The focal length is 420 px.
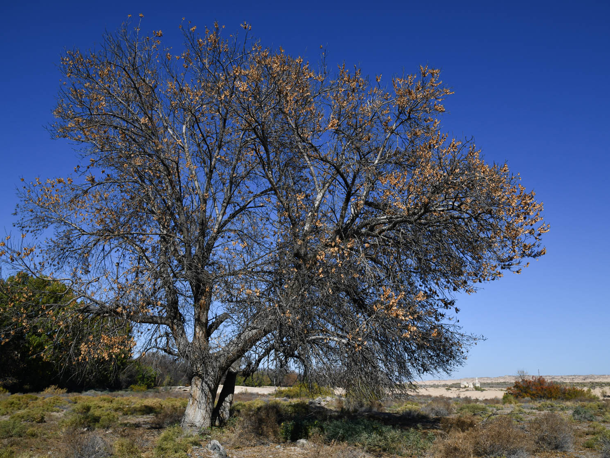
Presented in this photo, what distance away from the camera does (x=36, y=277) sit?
10.5m

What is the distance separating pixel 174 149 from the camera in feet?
43.2

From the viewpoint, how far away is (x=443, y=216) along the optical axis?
10449mm

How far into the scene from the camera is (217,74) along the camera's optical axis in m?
11.6

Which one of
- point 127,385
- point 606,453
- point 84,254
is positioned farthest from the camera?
point 127,385

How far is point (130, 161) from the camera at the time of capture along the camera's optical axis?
12.2 m

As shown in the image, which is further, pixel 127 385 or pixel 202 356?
pixel 127 385

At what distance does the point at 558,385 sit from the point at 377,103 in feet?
110

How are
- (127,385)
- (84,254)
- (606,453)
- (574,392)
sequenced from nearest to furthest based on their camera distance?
(606,453) → (84,254) → (574,392) → (127,385)

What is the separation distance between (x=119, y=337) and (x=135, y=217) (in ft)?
12.9

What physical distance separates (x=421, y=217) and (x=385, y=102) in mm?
3997

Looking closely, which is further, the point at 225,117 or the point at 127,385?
the point at 127,385

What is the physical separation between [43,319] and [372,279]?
8116 mm

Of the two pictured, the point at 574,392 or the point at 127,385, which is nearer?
the point at 574,392

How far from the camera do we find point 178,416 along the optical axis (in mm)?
16067

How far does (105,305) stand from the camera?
35.2ft

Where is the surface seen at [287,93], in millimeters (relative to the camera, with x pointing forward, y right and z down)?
(10843, -438, -3501)

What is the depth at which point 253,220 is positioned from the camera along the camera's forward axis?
13620 mm

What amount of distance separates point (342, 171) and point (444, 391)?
4544 cm

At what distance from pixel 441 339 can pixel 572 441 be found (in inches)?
194

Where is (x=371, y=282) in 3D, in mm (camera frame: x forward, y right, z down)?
(10009, 1594, 1287)

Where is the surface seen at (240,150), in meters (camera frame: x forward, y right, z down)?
(13.18, -2.03, -2.46)

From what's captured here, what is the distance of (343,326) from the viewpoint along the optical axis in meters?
10.1
